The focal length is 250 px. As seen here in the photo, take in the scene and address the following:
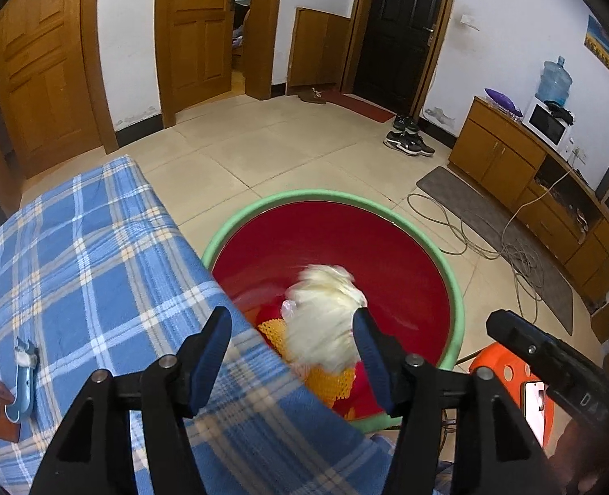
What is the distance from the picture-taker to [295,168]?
125.6cm

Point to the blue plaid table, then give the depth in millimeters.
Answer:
(92, 242), 175 millimeters

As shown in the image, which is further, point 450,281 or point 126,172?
point 126,172

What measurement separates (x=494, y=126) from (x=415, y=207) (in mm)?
834

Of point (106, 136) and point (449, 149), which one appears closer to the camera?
point (106, 136)

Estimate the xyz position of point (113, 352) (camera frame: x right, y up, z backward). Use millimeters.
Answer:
(-131, -73, -126)

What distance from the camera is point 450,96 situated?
161.2 centimetres

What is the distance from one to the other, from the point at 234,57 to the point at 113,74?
1.869 m

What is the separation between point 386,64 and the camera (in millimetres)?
1936

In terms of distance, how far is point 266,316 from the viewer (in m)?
0.389

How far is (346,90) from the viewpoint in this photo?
2.371 m

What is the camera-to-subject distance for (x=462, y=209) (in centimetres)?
124.3

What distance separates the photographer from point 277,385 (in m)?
0.136

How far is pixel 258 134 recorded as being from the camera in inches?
57.53

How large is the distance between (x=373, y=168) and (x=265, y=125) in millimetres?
785

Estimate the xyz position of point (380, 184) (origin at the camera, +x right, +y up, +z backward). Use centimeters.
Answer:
(40.5, 33.5, -127.0)

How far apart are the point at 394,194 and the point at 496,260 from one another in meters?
0.666

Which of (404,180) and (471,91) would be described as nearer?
(404,180)
